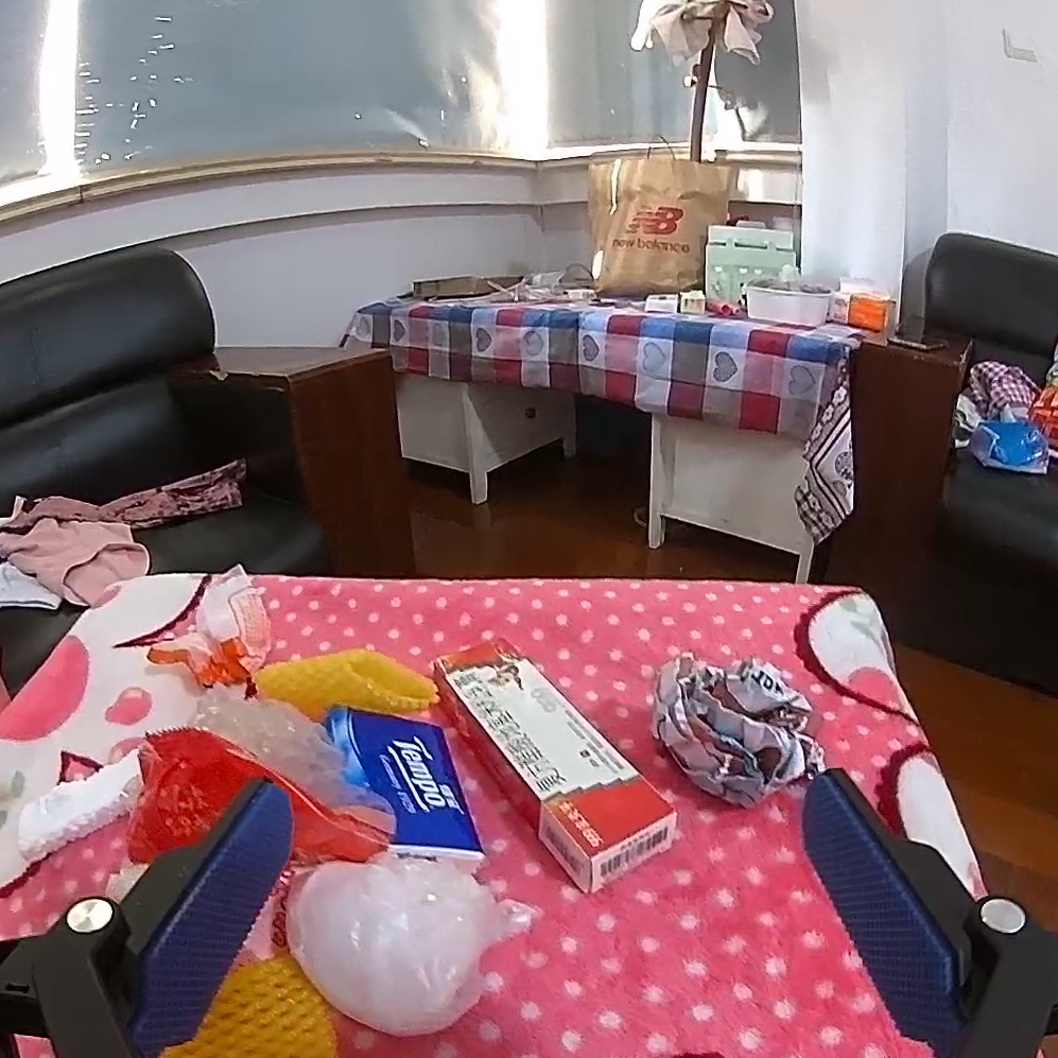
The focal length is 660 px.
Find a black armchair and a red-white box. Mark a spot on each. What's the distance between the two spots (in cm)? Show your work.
Black armchair: pixel (69, 380), depth ≈ 92.9 cm
Red-white box: pixel (606, 820), depth ≈ 23.6 cm
Gap across the image ≈ 103.2 cm
Depth gap = 92.9 − 23.6 = 69.3 cm
Distance = √(gap across the image² + depth gap²) = √(103.2² + 69.3²) = 124.3 cm
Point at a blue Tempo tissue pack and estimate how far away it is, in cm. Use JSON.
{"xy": [399, 758], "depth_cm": 25.2}
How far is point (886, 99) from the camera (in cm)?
111.6
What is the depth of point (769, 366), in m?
1.103
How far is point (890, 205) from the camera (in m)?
1.259
